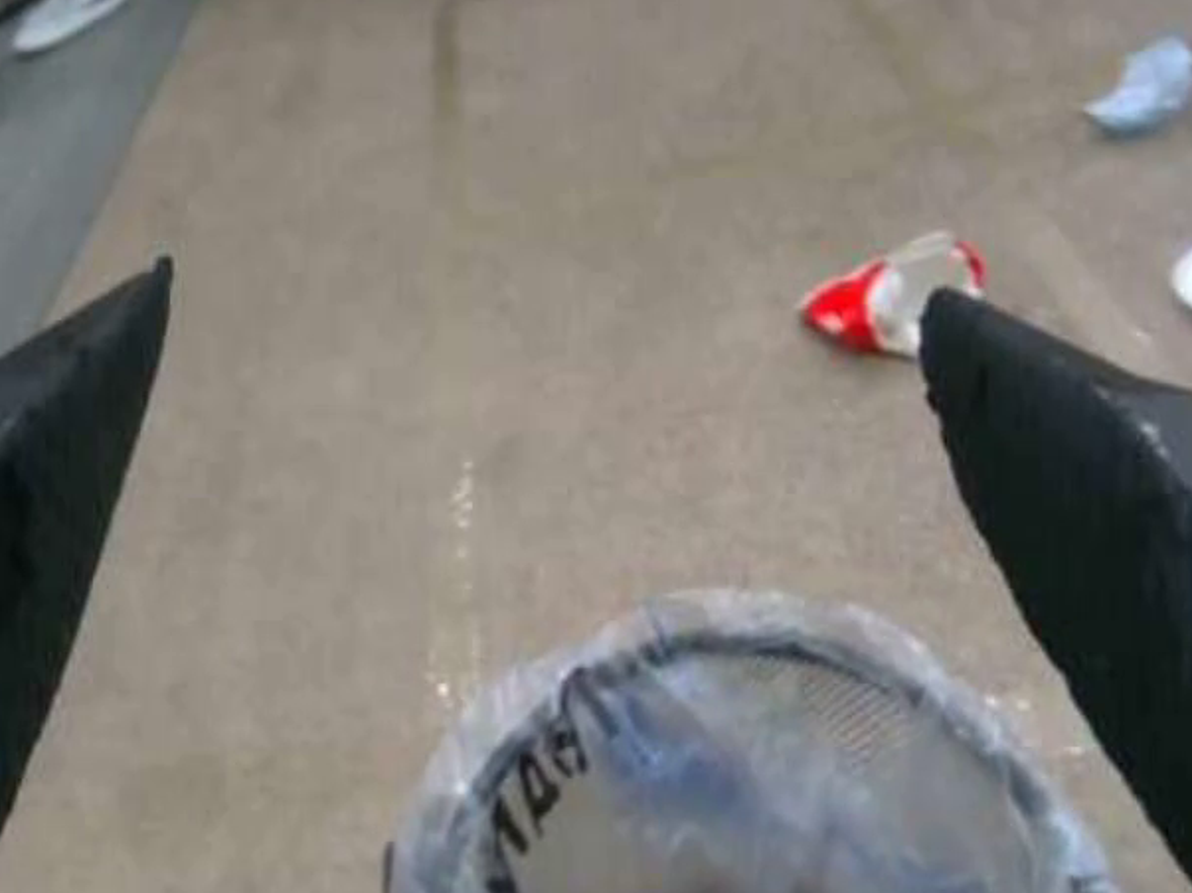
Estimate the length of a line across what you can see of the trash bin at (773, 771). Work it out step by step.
Actual span: about 22.3 cm
Edge pixels: (425, 773), (1034, 770)
Span in pixels = sqrt((1034 - 425)^2 + (773 - 770)^2) = 609 px
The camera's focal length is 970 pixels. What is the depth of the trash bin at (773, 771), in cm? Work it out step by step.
Depth = focal length * actual span / span in pixels = 970 * 22.3 / 609 = 35.5 cm
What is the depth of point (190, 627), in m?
0.863
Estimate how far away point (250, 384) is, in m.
1.098
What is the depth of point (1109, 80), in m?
1.144
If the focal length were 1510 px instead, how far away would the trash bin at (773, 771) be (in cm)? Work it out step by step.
Depth = focal length * actual span / span in pixels = 1510 * 22.3 / 609 = 55.3 cm
